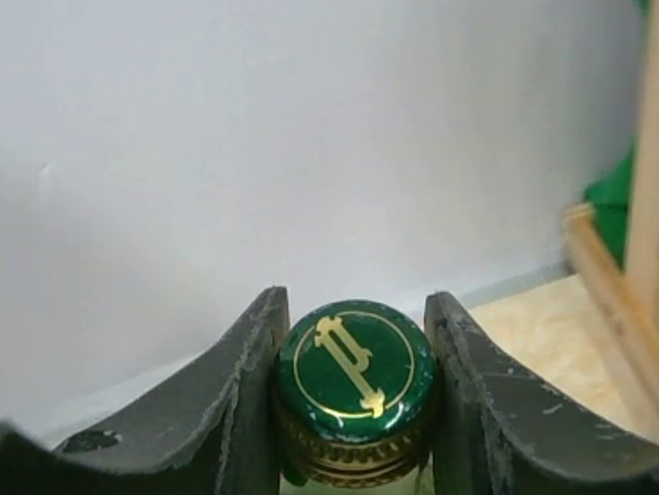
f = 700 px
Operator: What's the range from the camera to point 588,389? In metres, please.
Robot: I'd say 0.572 metres.
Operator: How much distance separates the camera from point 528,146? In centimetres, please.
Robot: Roughly 59.6 centimetres from the viewpoint.
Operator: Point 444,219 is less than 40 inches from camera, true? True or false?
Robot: true
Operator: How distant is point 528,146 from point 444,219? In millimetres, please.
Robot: About 99 millimetres.
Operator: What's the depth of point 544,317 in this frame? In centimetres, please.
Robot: It's 63.0 centimetres away.
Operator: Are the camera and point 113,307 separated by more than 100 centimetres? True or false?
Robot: false
